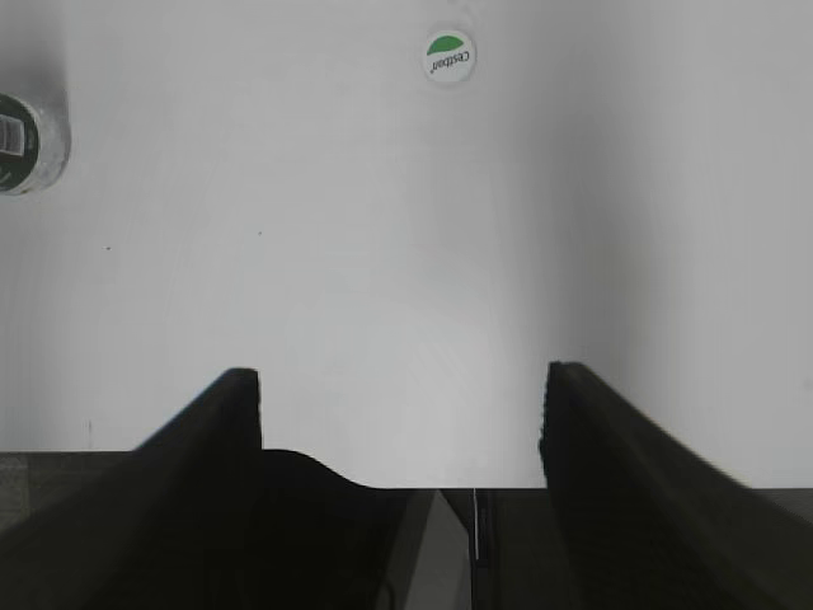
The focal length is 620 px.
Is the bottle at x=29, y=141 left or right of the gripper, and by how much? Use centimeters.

Left by 20.7 cm.

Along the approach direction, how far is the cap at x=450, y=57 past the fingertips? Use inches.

Approx. 10.7 in.

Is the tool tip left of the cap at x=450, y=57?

Yes.

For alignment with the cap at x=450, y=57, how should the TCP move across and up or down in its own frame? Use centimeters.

Right by 3.2 cm, then up by 4.2 cm.

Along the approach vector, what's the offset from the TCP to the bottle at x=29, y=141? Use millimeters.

Approx. 265 mm.

